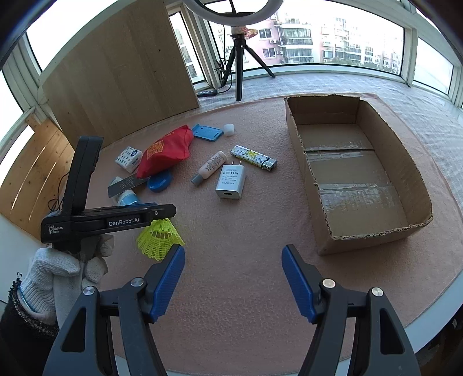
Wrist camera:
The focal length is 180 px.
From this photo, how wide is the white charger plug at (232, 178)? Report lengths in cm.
3.7 centimeters
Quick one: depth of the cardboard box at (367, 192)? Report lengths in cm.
20.9 centimeters
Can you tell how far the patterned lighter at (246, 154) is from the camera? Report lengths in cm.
29.0 centimeters
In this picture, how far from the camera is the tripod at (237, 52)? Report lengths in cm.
35.0 centimeters
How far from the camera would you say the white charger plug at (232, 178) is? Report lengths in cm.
25.5 centimeters
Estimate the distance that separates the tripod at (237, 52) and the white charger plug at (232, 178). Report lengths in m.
0.371 meters
